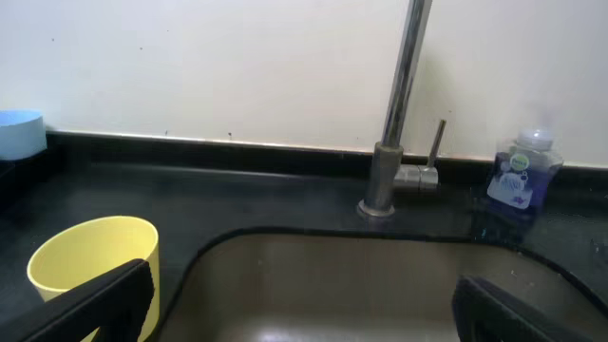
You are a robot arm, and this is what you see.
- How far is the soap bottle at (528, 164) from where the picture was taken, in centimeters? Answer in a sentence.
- The soap bottle at (528, 164) sits 42.2 centimeters from the camera.
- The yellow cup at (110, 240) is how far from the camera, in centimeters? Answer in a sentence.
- In camera coordinates, the yellow cup at (110, 240) has a depth of 24.6 centimeters.
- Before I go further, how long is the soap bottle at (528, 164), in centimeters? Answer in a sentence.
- The object referred to as the soap bottle at (528, 164) is roughly 13.1 centimeters long.
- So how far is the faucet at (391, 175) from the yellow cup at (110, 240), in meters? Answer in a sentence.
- The faucet at (391, 175) and the yellow cup at (110, 240) sit about 0.311 meters from each other.
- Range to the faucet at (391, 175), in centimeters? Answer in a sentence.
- Relative to the camera, the faucet at (391, 175) sits at a depth of 39.8 centimeters.
